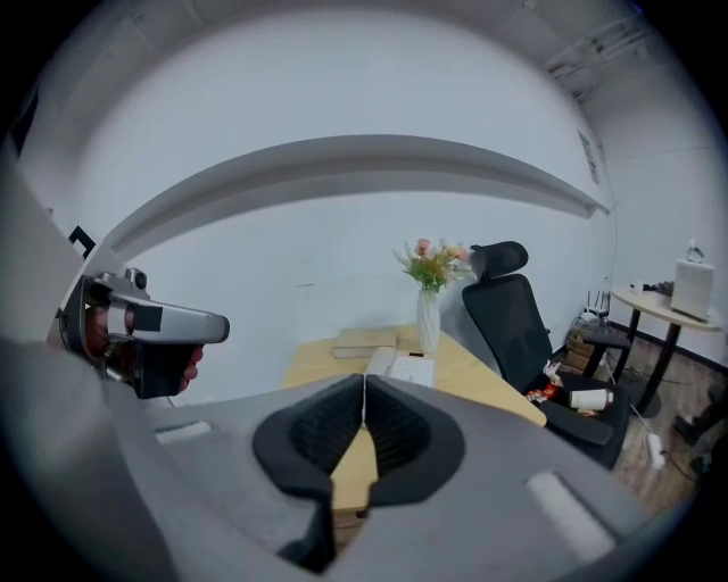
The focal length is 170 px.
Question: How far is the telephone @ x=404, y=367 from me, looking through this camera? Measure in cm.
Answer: About 40.7 centimetres from the camera.

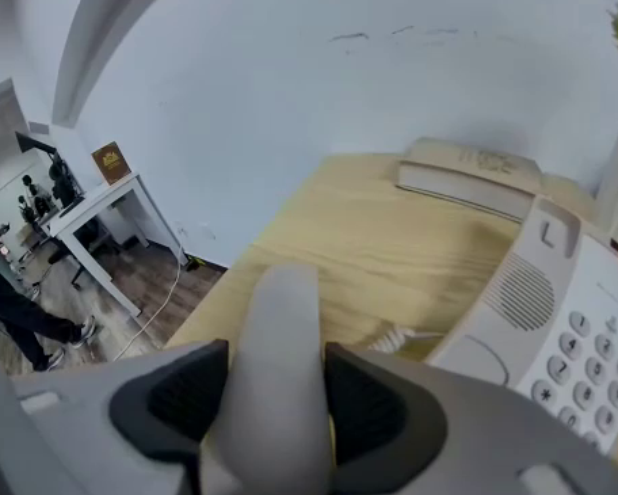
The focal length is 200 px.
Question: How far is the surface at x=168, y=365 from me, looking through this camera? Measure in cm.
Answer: About 5.7 centimetres from the camera.

